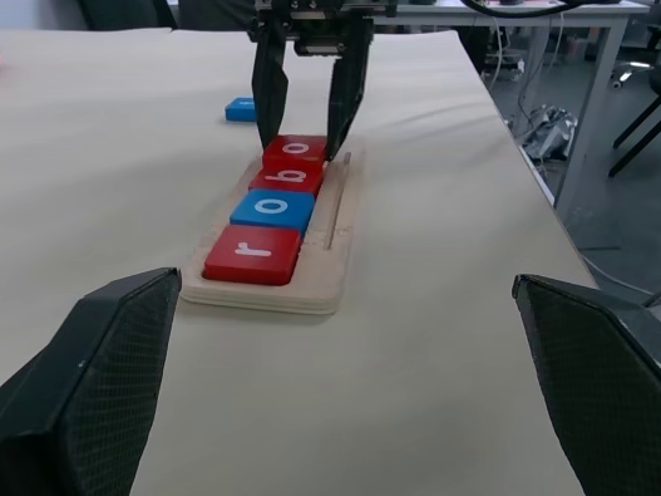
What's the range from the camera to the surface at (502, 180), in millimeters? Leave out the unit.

265

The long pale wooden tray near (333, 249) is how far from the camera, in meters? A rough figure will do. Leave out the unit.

0.19

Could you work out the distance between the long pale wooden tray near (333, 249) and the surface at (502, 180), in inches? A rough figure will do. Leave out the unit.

5

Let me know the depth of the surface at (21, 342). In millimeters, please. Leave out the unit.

150

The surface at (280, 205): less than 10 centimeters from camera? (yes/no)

No.

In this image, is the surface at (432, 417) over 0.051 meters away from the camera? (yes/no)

Yes.

